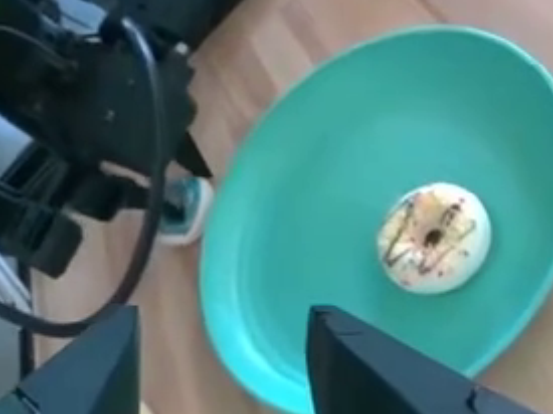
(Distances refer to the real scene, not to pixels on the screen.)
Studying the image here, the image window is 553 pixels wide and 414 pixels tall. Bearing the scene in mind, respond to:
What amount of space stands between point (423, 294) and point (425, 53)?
0.397ft

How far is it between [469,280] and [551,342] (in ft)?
0.132

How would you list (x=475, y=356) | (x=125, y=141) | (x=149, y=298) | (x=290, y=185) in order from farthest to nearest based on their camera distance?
(x=149, y=298) → (x=290, y=185) → (x=125, y=141) → (x=475, y=356)

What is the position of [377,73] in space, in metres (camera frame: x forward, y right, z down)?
(0.360, 0.051, -0.070)

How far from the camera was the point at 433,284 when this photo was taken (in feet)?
0.918

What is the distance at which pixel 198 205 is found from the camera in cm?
43.2

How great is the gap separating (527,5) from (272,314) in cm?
19.4

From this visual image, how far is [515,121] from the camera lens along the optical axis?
30.1cm

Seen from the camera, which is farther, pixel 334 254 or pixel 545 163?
pixel 334 254

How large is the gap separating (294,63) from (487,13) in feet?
0.412

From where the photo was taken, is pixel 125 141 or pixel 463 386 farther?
pixel 125 141

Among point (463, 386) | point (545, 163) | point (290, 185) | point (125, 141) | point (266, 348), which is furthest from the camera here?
point (290, 185)

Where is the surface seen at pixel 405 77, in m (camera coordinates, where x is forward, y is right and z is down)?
(0.349, 0.063, -0.065)

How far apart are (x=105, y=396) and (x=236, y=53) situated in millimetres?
432

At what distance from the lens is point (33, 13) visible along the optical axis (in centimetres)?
31.1

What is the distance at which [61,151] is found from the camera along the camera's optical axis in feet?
1.104

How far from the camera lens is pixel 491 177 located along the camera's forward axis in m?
0.304

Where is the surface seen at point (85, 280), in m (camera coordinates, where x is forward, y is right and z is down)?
(0.485, -0.146, 0.056)

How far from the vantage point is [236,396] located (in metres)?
0.346

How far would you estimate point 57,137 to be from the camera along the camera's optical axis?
0.327m

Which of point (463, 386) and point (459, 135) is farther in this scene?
point (459, 135)

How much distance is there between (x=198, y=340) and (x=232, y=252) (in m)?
0.058

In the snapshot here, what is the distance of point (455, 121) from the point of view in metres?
0.328
